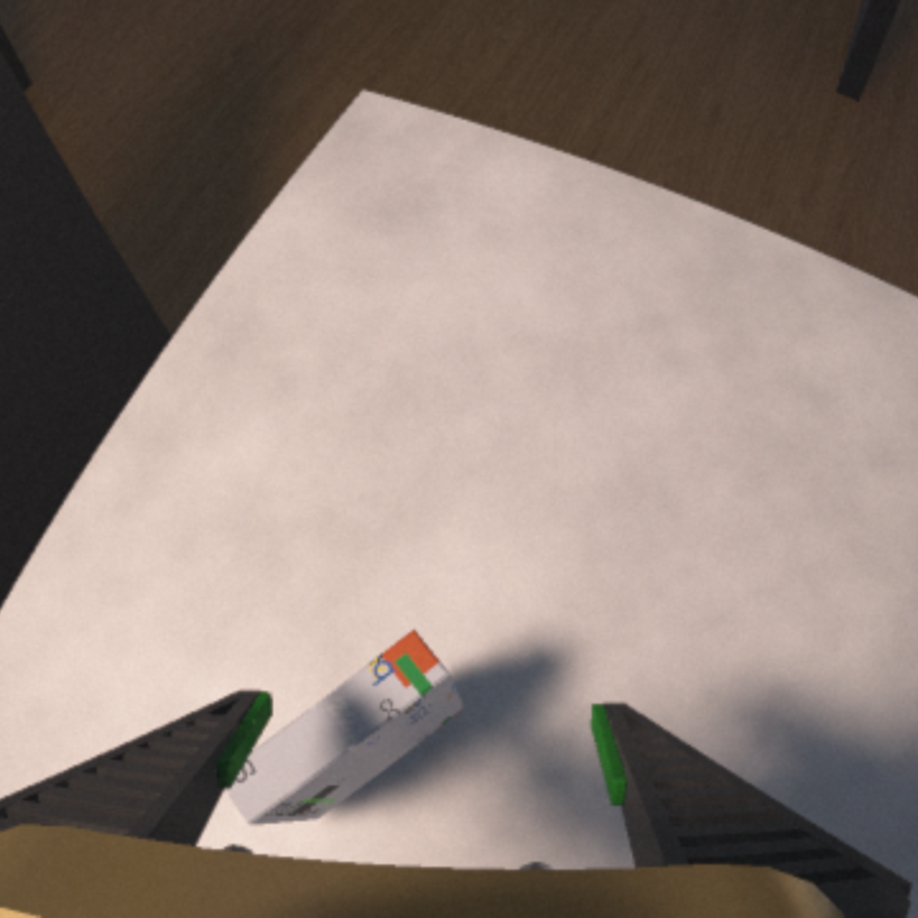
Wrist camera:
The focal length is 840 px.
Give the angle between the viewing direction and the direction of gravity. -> 23 degrees
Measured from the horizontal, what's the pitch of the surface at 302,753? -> 0 degrees
